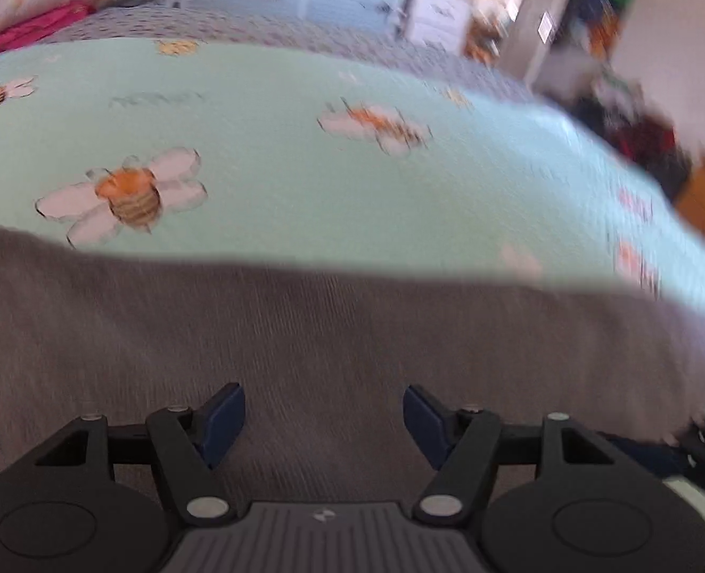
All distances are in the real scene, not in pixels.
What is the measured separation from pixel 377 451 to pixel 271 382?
0.055 metres

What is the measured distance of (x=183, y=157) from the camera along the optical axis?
309mm

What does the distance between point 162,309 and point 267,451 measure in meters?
0.086

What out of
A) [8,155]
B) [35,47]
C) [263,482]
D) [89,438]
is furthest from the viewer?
[35,47]

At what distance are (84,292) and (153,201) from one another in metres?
0.116

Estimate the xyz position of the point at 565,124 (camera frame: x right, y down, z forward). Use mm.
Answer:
(594, -444, 909)

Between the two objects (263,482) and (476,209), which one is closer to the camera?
(263,482)

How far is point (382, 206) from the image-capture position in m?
0.325

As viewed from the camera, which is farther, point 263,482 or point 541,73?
point 541,73

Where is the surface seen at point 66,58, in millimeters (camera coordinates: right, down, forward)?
(-494, -411, 473)

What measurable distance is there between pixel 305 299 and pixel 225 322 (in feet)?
0.145

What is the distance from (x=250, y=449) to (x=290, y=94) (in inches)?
18.79

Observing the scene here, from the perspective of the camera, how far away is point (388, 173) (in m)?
0.377

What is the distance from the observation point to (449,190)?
0.385 meters

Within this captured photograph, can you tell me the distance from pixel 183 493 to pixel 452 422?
0.071 m

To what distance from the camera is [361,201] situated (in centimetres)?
32.2

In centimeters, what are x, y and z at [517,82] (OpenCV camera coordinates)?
(67.1, -80.9, 133.1)

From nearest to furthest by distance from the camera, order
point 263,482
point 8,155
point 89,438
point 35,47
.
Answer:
point 89,438, point 263,482, point 8,155, point 35,47

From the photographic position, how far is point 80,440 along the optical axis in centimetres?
7.4

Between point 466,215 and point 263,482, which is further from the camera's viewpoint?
point 466,215

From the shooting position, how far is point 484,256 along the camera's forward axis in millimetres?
313

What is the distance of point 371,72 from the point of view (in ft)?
2.302

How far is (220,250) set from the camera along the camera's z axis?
238 mm
